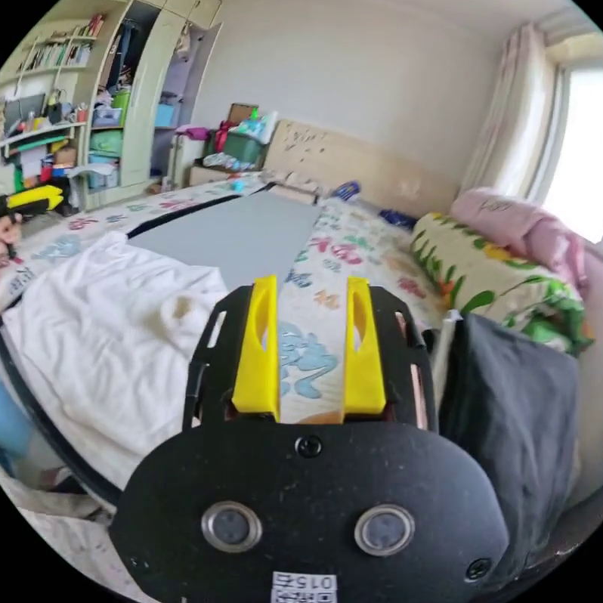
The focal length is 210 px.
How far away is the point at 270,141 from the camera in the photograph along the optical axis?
209.9 centimetres

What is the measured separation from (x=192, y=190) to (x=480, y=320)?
1.541 metres

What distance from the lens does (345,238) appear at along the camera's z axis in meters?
1.085

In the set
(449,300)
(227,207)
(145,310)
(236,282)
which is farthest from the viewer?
(227,207)

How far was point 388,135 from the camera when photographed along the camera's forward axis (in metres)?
1.848

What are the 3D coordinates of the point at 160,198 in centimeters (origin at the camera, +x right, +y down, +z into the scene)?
(-78.7, -54.4, 94.1)

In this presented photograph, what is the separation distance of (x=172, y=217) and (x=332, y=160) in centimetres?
204.9

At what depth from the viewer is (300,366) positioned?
1.336 feet

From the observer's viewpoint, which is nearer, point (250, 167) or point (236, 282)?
point (236, 282)

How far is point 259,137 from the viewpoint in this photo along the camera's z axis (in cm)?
197.7

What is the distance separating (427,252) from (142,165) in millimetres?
3361

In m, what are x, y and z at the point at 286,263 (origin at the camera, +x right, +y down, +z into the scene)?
(-0.051, -0.122, 0.680)

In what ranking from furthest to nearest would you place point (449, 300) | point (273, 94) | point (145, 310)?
point (273, 94), point (449, 300), point (145, 310)

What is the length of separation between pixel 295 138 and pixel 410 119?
140.0 centimetres

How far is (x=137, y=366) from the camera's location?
287mm

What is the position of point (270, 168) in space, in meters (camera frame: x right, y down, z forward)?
(-0.391, -1.565, 2.220)

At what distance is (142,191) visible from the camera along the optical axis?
7.293 feet

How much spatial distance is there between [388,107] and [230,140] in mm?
1863

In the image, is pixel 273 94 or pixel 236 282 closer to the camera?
pixel 236 282

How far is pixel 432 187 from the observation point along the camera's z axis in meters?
2.025

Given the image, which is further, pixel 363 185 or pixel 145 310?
pixel 363 185

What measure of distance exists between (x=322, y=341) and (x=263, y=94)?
2.966 m

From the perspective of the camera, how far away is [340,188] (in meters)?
2.163
